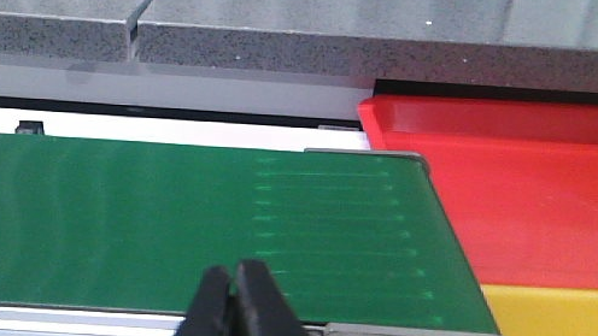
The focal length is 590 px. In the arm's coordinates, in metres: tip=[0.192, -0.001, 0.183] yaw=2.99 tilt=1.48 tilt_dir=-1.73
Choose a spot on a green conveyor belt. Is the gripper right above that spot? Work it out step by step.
Green conveyor belt: at (138, 223)
Spot straight below the gripper: below the picture
Error right in the picture ~ -0.046 m
Error up in the picture ~ 0.168 m
Picture right, in the arm's axes = (cos(yaw), sin(yaw)) = (cos(2.99), sin(2.99)) = (-0.989, 0.151)
Picture up, in the arm's axes = (-sin(yaw), cos(yaw)) = (-0.151, -0.989)
Move = error right * picture right + error up * picture up = -0.046 * (-0.989, 0.151) + 0.168 * (-0.151, -0.989) = (0.020, -0.173) m
Goal = tip + move = (0.192, -0.001) + (0.020, -0.173) = (0.212, -0.174) m
Distance to move = sqrt(0.020**2 + (-0.173)**2) = 0.174 m
Lined up (within 0.02 m)? 0.174 >= 0.02, so no
